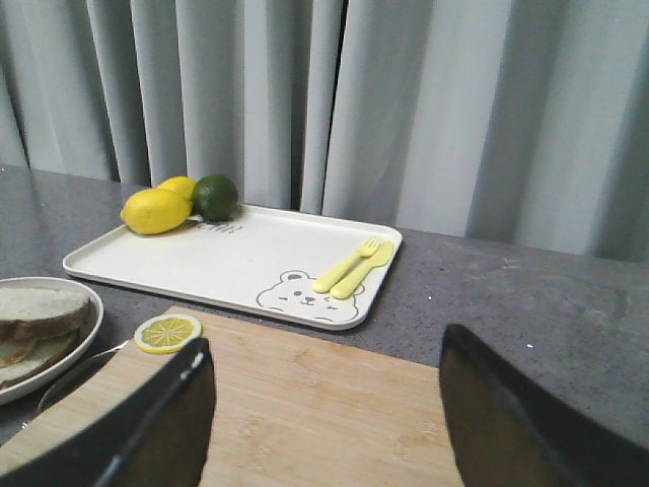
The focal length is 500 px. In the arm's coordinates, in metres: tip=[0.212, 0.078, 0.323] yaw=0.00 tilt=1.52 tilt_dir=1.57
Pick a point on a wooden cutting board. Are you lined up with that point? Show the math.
Wooden cutting board: pixel (314, 411)
Spot straight below the gripper: below the picture
Error right in the picture: about -0.012 m
Error up in the picture: about 0.204 m
Picture right, in the arm's axes = (cos(yaw), sin(yaw)) = (cos(0.00), sin(0.00)) = (1.000, 0.000)
Picture up, in the arm's axes = (-sin(yaw), cos(yaw)) = (0.000, 1.000)
Move = error right * picture right + error up * picture up = -0.012 * (1.000, 0.000) + 0.204 * (0.000, 1.000) = (-0.012, 0.204) m
Target = tip + move = (0.212, 0.078) + (-0.012, 0.204) = (0.200, 0.282) m
Length of the move = sqrt((-0.012)^2 + 0.204^2) = 0.204 m
Lined up (within 0.02 m)? 0.204 >= 0.02, so no
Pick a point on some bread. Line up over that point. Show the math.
Bread: pixel (42, 314)
Spot straight below the gripper: below the picture
Error right in the picture: about -0.248 m
Error up in the picture: about 0.275 m
Picture right, in the arm's axes = (cos(yaw), sin(yaw)) = (cos(0.00), sin(0.00)) = (1.000, 0.000)
Picture up, in the arm's axes = (-sin(yaw), cos(yaw)) = (0.000, 1.000)
Move = error right * picture right + error up * picture up = -0.248 * (1.000, 0.000) + 0.275 * (0.000, 1.000) = (-0.248, 0.275) m
Target = tip + move = (0.212, 0.078) + (-0.248, 0.275) = (-0.036, 0.353) m
Length of the move = sqrt((-0.248)^2 + 0.275^2) = 0.370 m
Lined up before the move (within 0.02 m)? 0.370 >= 0.02, so no
